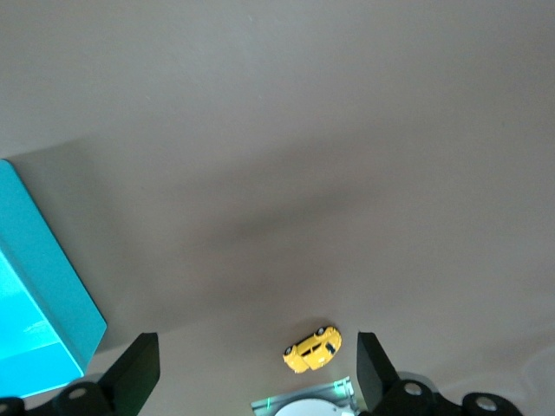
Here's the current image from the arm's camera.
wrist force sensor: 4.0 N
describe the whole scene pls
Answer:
A plain grey surface fills most of the view, with a bright blue box or tray partly in frame on the left and a yellow toy car near the bottom. Two black gripper fingers come in from the bottom edge, with a pale round part and a greenish clear edge between them. There are soft shadows across the surface.
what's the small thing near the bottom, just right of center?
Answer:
It's a small yellow toy car.
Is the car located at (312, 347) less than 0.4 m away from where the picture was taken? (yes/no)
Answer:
no
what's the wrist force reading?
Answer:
4.0 N
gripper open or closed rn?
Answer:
Open, fingers well apart.
